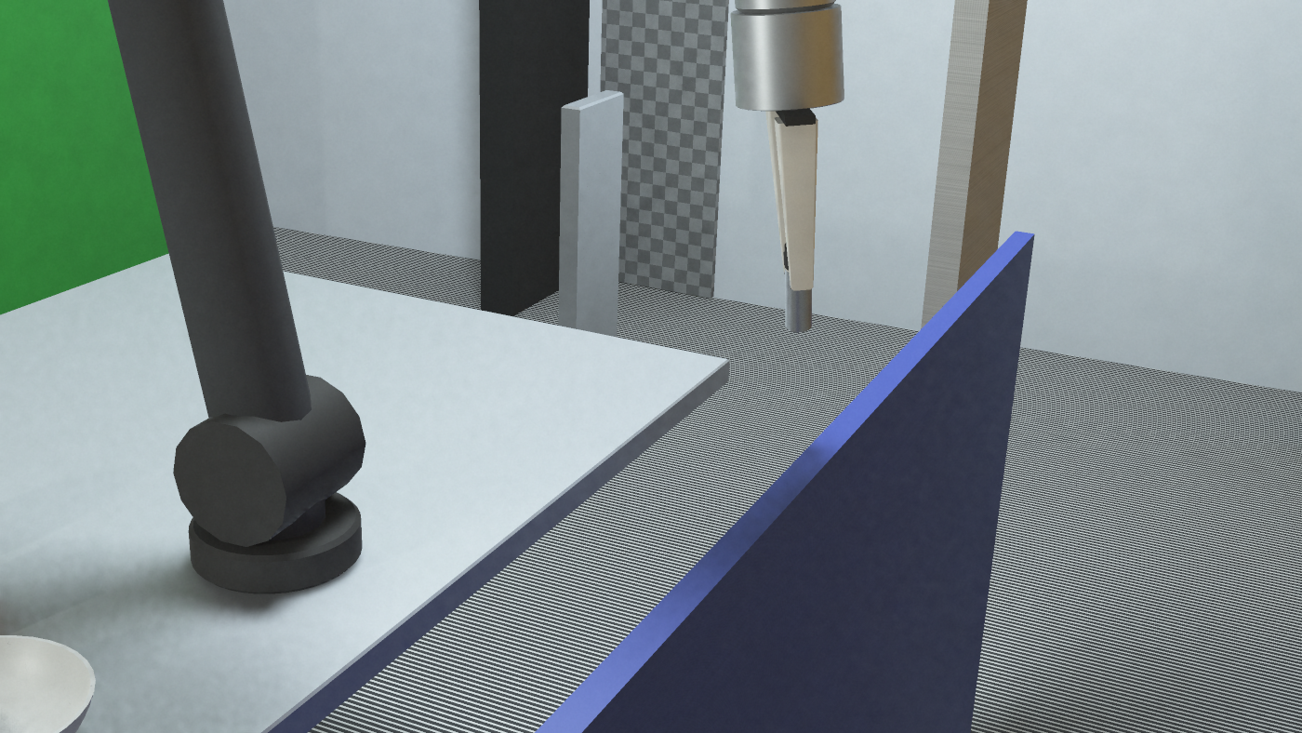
Input: Give me the range from the camera to pixel (168, 43).
A: 173.4 cm
B: 114.1 cm
Output: B
Input: Pixel (511, 154) vs pixel (44, 675), which is nearer the lens?
A: pixel (44, 675)
B: pixel (511, 154)
Output: A
Input: Straight-line distance, pixel (419, 99) to pixel (511, 154)?
A: 63.1 cm
B: 28.7 cm
Output: A
Input: I need to know: is pixel (153, 694) over 200 cm from the camera?
A: No
B: Yes
Output: A
Input: Hey, which is nearer the camera, pixel (376, 460) or pixel (419, 99)?
A: pixel (376, 460)
B: pixel (419, 99)
Output: A
Input: Estimate the distance from the camera to pixel (763, 19).
A: 97.0 cm
B: 46.7 cm
Output: A
Input: Quick check: how far is pixel (376, 460) from pixel (168, 43)?
A: 23.5 cm
B: 49.0 cm
Output: B
